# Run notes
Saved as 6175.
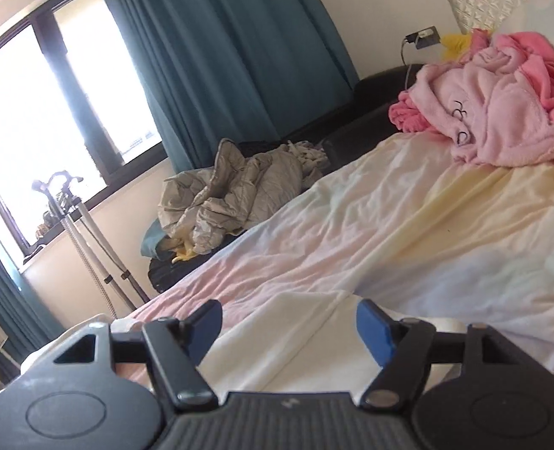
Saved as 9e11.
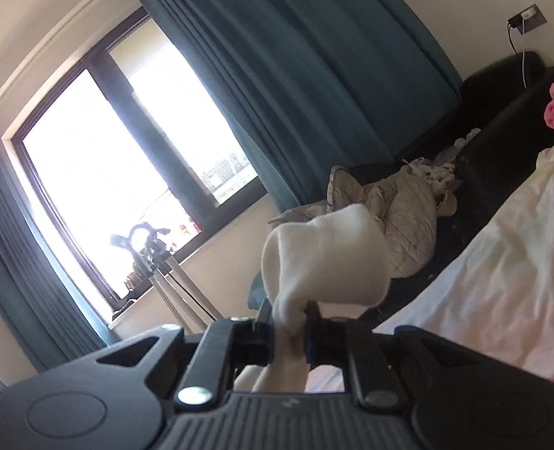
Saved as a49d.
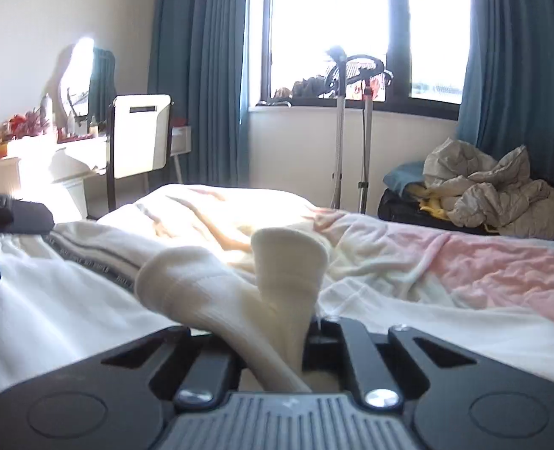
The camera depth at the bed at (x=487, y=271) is 38.9 cm.
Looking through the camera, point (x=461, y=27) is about 128.3 cm away.
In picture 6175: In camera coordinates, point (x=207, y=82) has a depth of 150.9 cm.
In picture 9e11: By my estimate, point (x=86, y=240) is 168.1 cm from the camera.
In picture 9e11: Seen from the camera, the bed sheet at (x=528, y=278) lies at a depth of 28.2 cm.
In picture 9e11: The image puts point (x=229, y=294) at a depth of 149.7 cm.
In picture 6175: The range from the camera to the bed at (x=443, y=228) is 38.5 cm.
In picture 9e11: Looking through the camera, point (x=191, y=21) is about 127.9 cm away.
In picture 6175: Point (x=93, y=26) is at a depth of 139.2 cm.
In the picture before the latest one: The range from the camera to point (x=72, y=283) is 145.6 cm.
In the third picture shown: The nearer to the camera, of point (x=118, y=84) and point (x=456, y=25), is point (x=456, y=25).
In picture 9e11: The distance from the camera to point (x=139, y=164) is 162.0 cm.
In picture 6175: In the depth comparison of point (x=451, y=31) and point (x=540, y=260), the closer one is point (x=540, y=260).
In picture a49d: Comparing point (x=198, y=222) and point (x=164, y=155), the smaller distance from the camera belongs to point (x=198, y=222).
